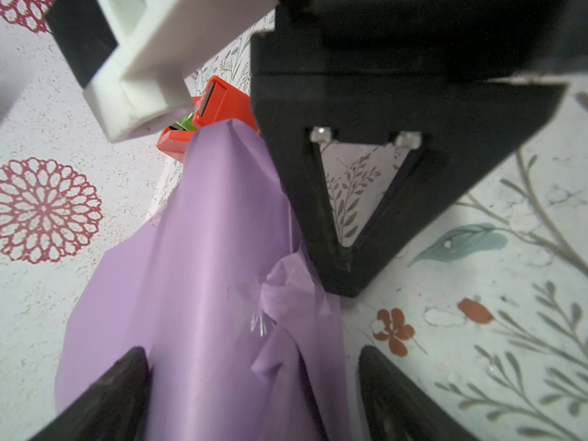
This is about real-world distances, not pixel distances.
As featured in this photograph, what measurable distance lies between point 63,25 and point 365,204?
13.4 centimetres

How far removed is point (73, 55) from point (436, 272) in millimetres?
144

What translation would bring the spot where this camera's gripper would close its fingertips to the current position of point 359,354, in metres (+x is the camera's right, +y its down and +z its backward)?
(0.041, 0.004, -0.017)

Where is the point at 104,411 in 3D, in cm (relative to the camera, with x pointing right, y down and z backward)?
(-5.1, 4.9, -6.1)

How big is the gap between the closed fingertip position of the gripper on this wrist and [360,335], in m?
0.05

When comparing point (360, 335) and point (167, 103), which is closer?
point (167, 103)

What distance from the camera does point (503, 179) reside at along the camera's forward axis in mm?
100

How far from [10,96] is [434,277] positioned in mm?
618

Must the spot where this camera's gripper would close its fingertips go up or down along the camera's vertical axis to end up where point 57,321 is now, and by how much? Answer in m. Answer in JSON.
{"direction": "down", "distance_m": 0.099}

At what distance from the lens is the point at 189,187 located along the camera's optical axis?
90 millimetres

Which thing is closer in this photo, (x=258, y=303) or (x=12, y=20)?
(x=258, y=303)

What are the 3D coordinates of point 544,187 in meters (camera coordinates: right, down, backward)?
(0.081, -0.010, -0.093)

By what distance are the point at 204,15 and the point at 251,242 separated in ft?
0.22

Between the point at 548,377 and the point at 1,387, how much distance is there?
1.766 ft

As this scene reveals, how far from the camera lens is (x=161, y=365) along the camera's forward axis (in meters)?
0.07

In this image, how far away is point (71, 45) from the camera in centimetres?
6.7

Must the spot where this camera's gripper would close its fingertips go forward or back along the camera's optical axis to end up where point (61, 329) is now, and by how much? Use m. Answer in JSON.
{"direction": "forward", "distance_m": 0.248}

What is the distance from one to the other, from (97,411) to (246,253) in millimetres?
56

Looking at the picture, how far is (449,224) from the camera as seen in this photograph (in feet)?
0.35

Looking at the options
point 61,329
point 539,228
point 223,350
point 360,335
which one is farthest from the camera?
point 61,329

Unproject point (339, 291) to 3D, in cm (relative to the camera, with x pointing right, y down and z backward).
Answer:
(1.8, 2.7, -10.6)

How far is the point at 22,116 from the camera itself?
355mm

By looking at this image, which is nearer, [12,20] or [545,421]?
[545,421]

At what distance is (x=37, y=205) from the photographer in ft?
1.15

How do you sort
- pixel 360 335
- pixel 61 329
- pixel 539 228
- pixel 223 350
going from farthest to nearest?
pixel 61 329
pixel 360 335
pixel 539 228
pixel 223 350

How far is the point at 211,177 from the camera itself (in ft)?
0.29

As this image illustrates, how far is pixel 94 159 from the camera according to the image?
1.381ft
